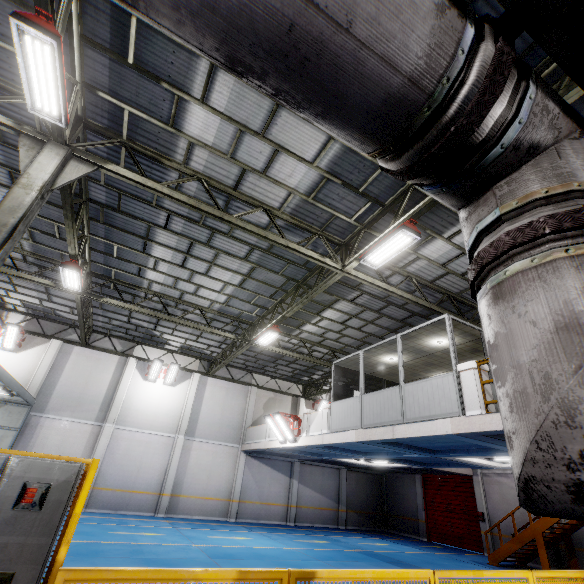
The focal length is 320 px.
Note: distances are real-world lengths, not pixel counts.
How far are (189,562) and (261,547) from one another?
4.25m

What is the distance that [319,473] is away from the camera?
22.3 metres

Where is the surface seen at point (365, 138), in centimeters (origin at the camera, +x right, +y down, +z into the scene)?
(25, -51, 109)

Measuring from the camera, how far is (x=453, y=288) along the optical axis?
39.2 ft

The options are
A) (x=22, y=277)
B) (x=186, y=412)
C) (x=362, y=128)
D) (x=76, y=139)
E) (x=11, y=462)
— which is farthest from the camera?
(x=186, y=412)

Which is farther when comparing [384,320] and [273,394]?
[273,394]

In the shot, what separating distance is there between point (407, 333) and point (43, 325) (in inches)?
775

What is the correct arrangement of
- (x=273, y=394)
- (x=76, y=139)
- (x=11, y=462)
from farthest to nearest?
1. (x=273, y=394)
2. (x=76, y=139)
3. (x=11, y=462)

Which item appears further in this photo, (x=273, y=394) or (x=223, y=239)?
(x=273, y=394)

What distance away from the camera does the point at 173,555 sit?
947cm

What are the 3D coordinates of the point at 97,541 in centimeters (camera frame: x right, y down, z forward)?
(-631, 810, 1009)

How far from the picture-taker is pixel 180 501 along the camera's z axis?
1777 centimetres

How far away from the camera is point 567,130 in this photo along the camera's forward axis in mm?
1101

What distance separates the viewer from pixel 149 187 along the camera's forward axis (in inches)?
304

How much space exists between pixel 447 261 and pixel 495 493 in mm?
15374

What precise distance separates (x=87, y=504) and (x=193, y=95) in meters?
19.3

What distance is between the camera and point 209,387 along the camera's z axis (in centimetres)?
2123

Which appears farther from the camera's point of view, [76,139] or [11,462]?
[76,139]

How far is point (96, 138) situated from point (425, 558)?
784 inches

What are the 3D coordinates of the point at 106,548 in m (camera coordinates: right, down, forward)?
(-5.60, 7.75, 9.38)

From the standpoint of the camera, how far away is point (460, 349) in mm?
11582

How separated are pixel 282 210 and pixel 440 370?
9.73m

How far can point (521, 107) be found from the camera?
40.1 inches
